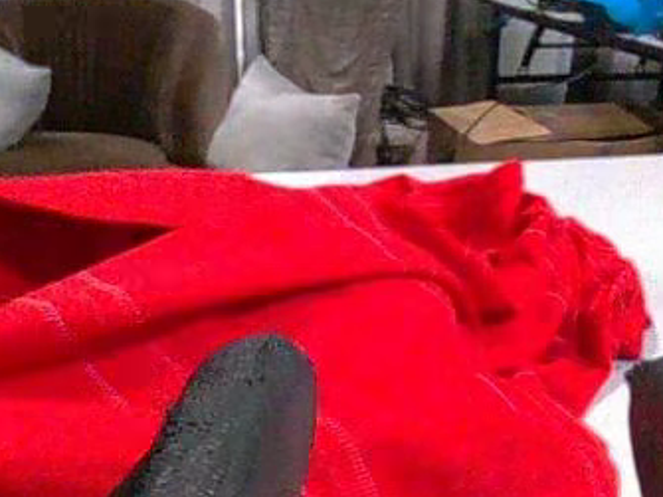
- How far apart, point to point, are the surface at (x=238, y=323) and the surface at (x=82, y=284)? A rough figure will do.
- 4 cm.
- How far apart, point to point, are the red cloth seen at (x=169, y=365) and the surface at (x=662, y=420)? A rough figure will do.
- 11 cm.
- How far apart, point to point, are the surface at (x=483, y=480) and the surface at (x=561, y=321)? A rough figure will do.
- 19 cm.
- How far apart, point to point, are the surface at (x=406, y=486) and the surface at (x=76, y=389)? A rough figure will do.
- 7 cm.
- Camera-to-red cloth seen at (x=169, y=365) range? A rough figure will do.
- 17 cm.
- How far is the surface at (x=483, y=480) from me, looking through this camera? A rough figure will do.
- 18 cm.
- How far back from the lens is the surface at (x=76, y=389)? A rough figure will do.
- 16 cm.
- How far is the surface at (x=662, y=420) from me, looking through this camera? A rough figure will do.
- 9 cm.
